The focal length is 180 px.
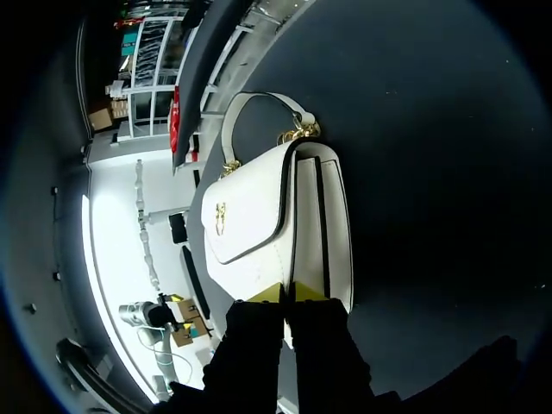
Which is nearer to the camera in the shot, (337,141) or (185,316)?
(337,141)

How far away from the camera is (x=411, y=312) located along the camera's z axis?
91mm

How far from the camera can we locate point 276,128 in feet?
0.581

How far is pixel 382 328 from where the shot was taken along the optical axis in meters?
0.110

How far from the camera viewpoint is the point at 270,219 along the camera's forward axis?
121 millimetres

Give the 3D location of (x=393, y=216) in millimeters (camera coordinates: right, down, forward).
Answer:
(68, 2, 100)

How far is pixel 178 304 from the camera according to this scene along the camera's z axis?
2120 mm

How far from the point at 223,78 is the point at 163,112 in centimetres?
172.5

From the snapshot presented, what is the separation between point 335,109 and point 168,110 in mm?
4108

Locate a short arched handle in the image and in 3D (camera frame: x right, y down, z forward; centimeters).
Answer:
(228,131), at (-8.9, -12.8, 25.4)

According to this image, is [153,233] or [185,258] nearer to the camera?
[185,258]

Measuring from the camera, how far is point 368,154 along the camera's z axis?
10.7 cm

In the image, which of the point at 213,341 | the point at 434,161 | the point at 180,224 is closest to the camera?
the point at 434,161

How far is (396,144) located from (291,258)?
0.319 feet

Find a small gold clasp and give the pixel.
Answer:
[220, 216]

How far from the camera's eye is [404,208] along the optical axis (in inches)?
3.70

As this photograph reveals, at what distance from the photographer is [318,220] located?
12.3 cm

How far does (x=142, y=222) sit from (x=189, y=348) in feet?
7.245

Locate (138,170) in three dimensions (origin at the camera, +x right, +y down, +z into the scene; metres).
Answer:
(-2.004, -0.591, 1.828)
